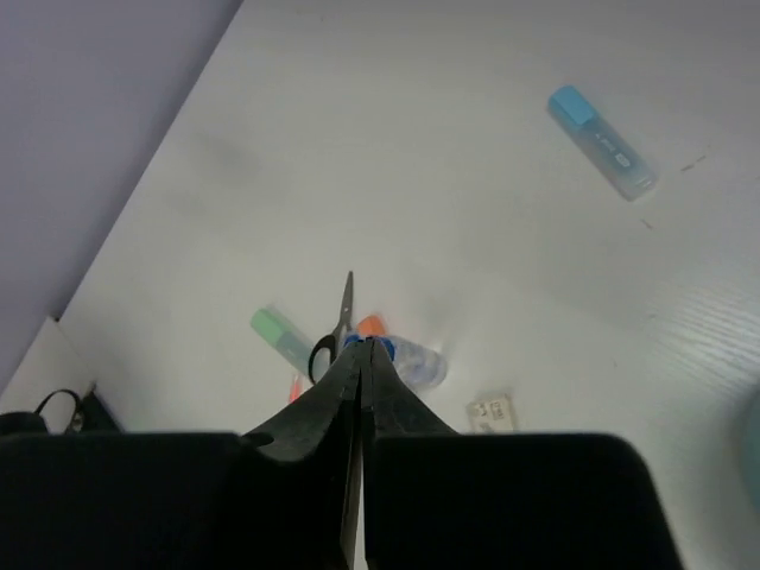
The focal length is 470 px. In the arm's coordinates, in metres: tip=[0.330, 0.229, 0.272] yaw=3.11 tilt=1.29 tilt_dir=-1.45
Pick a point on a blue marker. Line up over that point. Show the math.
Blue marker: pixel (591, 133)
Spot straight below the gripper: (531, 419)
Gap right in the picture ≈ 0.080 m
Gap up in the picture ≈ 0.220 m
Picture right, in the arm's axes = (cos(yaw), sin(yaw)) = (cos(3.11), sin(3.11)) = (-1.000, 0.032)
Picture up, in the arm's axes = (-sin(yaw), cos(yaw)) = (-0.032, -1.000)
Move = gap right × picture right + gap up × picture up = 0.080 × (-1.000, 0.032) + 0.220 × (-0.032, -1.000) = (-0.087, -0.217) m
New position = tip + move = (0.330, 0.229) + (-0.087, -0.217) = (0.243, 0.012) m
Length of the move = √((-0.087)² + (-0.217)²) = 0.234 m
Lined up already (within 0.02 m)? 0.234 ≥ 0.02, so no
